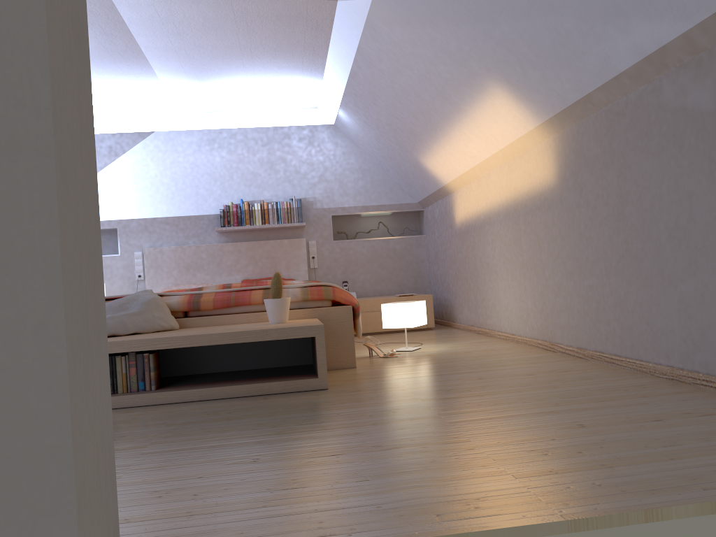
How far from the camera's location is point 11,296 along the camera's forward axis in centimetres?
91

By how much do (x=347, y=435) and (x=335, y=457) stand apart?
24 centimetres

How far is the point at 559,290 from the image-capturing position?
3.56 metres

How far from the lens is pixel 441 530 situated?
1.21 m

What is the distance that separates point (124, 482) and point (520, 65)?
2653mm

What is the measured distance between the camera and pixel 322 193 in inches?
261

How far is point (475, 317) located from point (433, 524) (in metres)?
4.04

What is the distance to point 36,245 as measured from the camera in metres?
0.92

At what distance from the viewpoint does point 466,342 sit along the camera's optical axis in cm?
451

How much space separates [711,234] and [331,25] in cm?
318

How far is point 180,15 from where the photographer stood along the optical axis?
13.8 ft

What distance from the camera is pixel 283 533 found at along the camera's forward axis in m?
1.25

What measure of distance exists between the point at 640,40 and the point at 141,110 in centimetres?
511

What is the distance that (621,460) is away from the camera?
1554mm

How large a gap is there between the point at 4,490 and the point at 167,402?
197 cm

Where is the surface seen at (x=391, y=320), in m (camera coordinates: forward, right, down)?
(4.21, 0.23, 0.35)

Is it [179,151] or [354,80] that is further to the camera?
[179,151]

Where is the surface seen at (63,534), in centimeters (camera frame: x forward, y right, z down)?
(91, -43, 39)

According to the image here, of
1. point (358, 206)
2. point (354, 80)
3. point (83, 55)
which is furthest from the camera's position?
point (358, 206)

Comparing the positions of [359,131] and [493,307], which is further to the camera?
[359,131]

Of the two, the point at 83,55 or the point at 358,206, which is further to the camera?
the point at 358,206

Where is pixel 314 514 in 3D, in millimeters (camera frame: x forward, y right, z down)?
(1337, -94, 532)

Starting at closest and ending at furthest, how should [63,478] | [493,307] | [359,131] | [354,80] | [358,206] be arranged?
1. [63,478]
2. [493,307]
3. [354,80]
4. [359,131]
5. [358,206]
